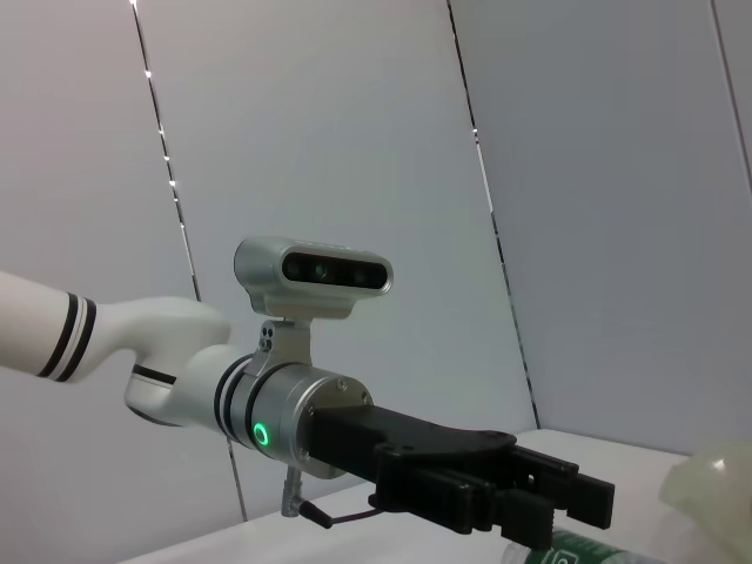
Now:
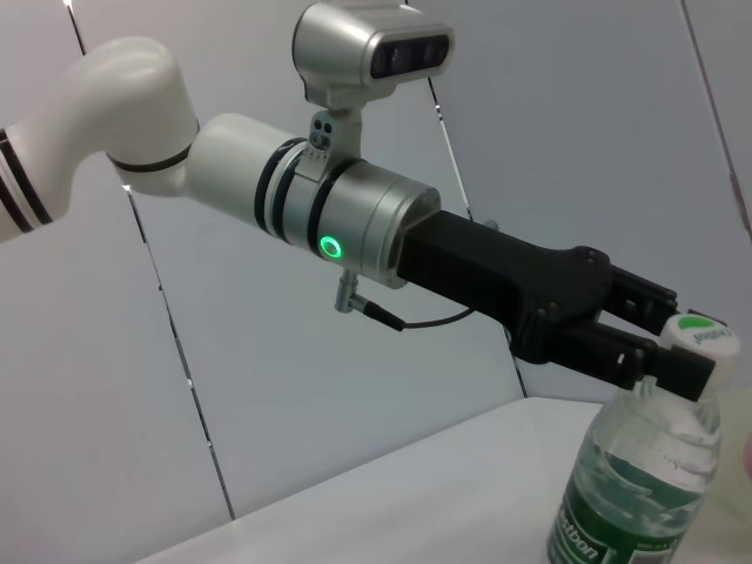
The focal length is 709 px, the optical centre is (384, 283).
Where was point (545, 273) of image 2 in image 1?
moved
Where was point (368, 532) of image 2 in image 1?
[377, 546]
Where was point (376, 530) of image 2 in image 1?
[386, 544]
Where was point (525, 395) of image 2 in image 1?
[538, 426]
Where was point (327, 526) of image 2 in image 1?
[337, 536]
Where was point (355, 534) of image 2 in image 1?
[365, 546]
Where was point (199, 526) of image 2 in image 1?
[212, 525]
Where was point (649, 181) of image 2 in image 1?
[678, 230]
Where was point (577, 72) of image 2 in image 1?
[617, 119]
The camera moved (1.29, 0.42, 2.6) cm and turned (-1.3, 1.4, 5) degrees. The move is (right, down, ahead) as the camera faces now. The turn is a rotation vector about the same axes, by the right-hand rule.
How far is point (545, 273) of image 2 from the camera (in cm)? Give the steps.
Match in image 1: it moved, so can't triangulate
Estimated depth ≈ 34.9 cm
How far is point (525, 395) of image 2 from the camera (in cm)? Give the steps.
Match in image 1: (538, 426)
Lens distortion: small
With the camera's turn undone = (538, 426) rotated by (1.3, -1.4, -5) degrees = (530, 396)
Parallax in x = 530 − 525 = 5 px, too small to triangulate
Estimated depth ≈ 95.5 cm
